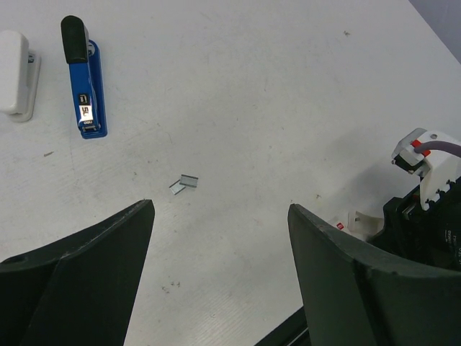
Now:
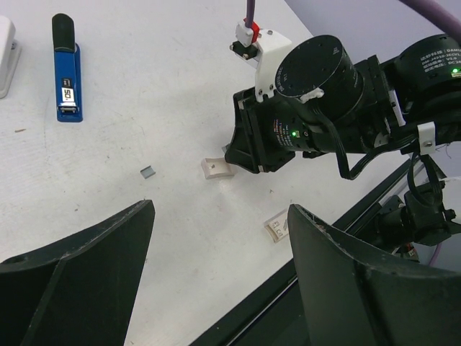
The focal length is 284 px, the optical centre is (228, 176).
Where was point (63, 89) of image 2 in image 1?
[81, 107]
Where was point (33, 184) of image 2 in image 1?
[65, 211]
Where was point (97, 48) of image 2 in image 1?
[117, 43]
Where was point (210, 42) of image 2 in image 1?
[246, 10]
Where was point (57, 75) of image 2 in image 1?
[74, 91]
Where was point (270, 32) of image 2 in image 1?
moved
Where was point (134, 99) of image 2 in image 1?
[159, 100]
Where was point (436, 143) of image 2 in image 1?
moved
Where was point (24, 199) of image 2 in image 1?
[58, 227]
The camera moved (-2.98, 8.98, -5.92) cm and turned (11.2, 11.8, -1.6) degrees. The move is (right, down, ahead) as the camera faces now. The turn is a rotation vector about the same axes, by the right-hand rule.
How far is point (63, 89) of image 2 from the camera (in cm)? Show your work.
In image 1: (81, 107)
Lens distortion: small
Corrected for the turn = (81, 107) rotated by (-11.2, -11.8, 1.6) degrees = (5, 153)
Parallax in y = 153 - 89 = 64 px
Pixels from centre = 153 - 176 = -23 px
Depth = (focal length × move down - pixels from centre × move ahead) / parallax = (284 × 8.98 - (-23) × (-5.92)) / 64 = (2550.32 - 136.16) / 64 = 2414.16 / 64 = 37.7 cm
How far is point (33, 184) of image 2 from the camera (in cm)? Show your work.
In image 1: (65, 211)
Lens distortion: small
Corrected for the turn = (65, 211) rotated by (-11.2, -11.8, 1.6) degrees = (-38, 274)
Parallax in y = 274 - 184 = 90 px
Pixels from centre = 274 - 176 = 98 px
Depth = (focal length × move down - pixels from centre × move ahead) / parallax = (284 × 8.98 - 98 × (-5.92)) / 90 = (2550.32 - (-580.16)) / 90 = 3130.48 / 90 = 34.8 cm
